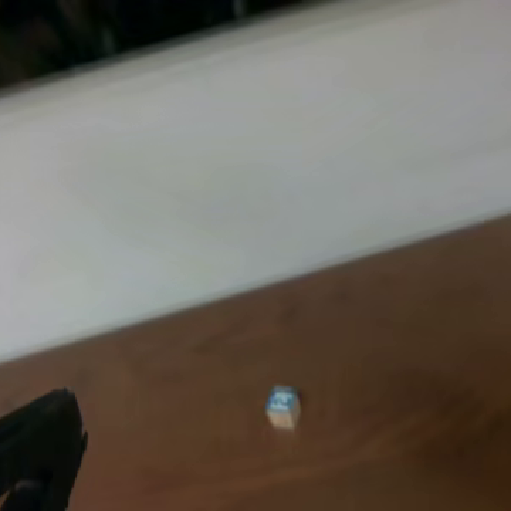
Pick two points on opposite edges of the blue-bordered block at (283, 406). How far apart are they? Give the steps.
Physical span ≈ 4.8 cm
Edges: (283, 386), (283, 427)
Apparent span = 427 - 386 = 41 px
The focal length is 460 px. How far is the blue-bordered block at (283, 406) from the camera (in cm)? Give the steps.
Distance = focal length * physical span / apparent span = 460 * 4.8 / 41 = 53.9 cm
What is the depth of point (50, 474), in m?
0.087
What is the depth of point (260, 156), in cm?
68.9
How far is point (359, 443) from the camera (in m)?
0.517
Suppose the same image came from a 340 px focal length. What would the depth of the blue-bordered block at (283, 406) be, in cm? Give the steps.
Distance = focal length * physical span / apparent span = 340 * 4.8 / 41 = 39.8 cm
